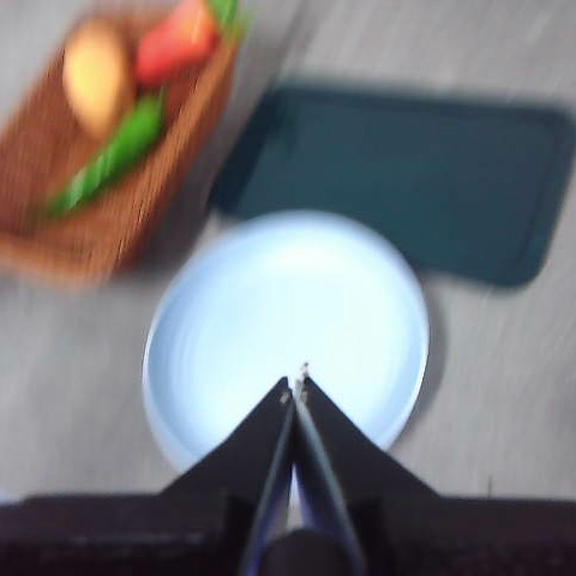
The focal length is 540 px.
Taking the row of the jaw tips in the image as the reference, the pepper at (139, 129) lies above it.
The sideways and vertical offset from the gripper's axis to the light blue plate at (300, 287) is 0.1 inches to the right and 3.0 inches down.
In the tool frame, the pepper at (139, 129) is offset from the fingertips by 5.5 inches to the left, 1.1 inches up and 15.8 inches forward.
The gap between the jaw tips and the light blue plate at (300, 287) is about 11.4 inches.
